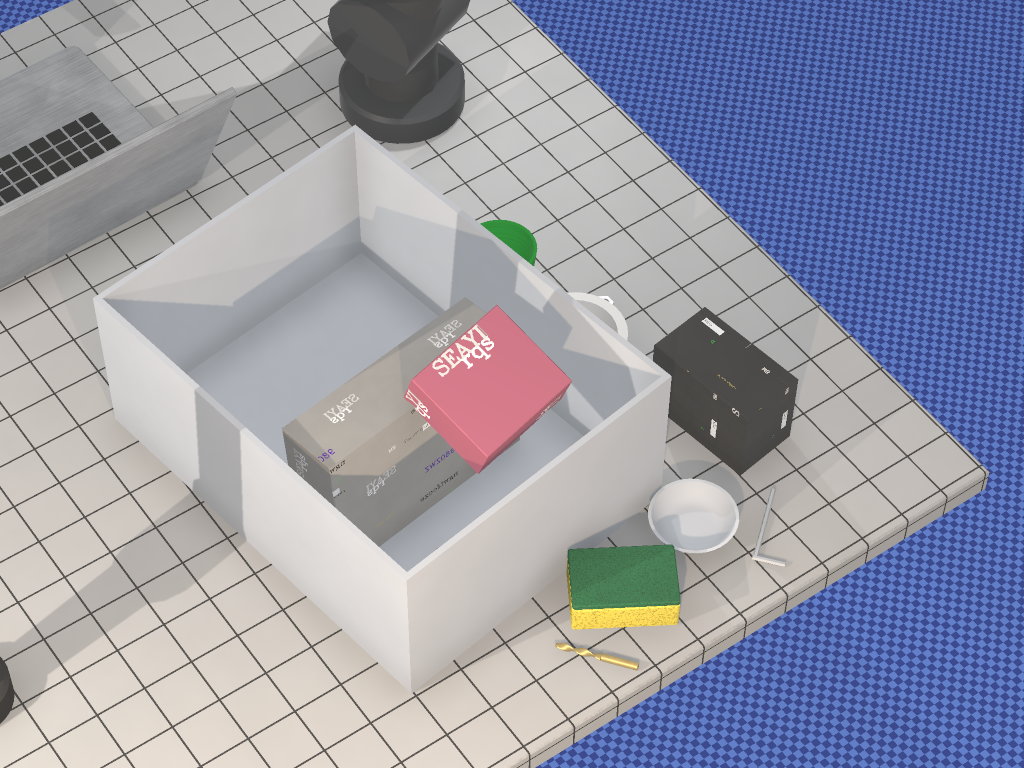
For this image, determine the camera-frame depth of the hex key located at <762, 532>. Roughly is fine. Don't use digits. two hundred twenty-seven centimetres
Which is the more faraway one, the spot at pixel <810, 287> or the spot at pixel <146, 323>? the spot at pixel <810, 287>
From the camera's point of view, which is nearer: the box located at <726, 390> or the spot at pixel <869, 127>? the box located at <726, 390>
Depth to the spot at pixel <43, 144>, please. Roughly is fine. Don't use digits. two hundred fifty-four centimetres
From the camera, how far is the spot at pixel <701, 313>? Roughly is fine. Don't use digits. two hundred thirty-two centimetres
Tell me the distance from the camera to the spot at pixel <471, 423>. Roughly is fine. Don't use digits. two hundred thirteen centimetres
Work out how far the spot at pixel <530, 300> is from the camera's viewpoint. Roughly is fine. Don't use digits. two hundred twenty-seven centimetres
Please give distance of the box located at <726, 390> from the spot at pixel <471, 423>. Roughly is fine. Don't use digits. twenty-six centimetres
